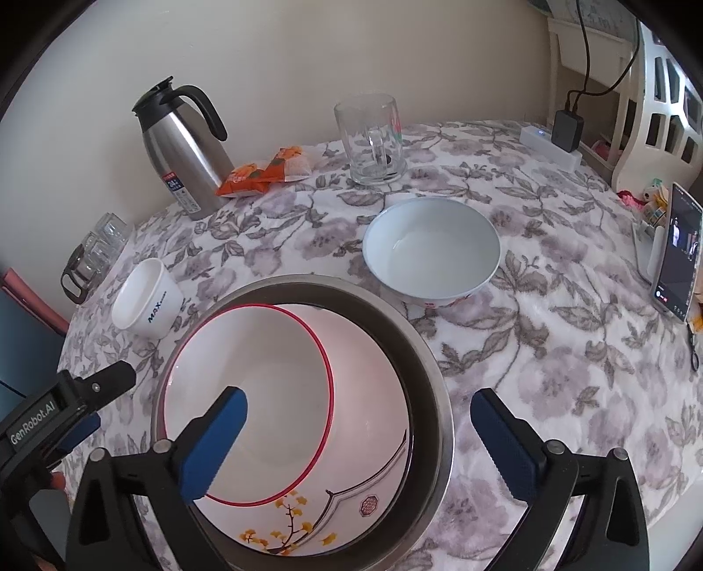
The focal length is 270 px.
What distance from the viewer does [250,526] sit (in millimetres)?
129

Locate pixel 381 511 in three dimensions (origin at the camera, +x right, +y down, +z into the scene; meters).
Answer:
(0.014, 0.112, 0.119)

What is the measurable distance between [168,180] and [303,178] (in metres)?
0.241

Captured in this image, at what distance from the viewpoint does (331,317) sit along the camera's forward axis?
0.186m

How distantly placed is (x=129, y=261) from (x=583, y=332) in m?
0.788

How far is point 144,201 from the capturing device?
504 mm

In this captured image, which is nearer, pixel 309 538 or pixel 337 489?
pixel 309 538

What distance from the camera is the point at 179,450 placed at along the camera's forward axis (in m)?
0.061

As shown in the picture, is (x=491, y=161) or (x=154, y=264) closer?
(x=154, y=264)

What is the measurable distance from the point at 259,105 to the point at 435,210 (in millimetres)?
434

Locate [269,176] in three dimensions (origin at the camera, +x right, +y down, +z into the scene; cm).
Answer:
(-13.9, -21.1, 37.6)

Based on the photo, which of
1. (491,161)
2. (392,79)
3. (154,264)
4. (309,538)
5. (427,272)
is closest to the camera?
(309,538)

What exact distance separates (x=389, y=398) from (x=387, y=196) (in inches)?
10.11

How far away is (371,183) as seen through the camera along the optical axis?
342 mm

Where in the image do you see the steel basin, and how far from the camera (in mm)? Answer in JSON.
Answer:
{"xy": [433, 374], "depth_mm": 150}

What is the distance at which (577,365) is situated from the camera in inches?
6.85

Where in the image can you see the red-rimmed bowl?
(282, 395)

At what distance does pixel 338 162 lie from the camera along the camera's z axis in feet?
1.303

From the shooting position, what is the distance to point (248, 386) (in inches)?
7.37
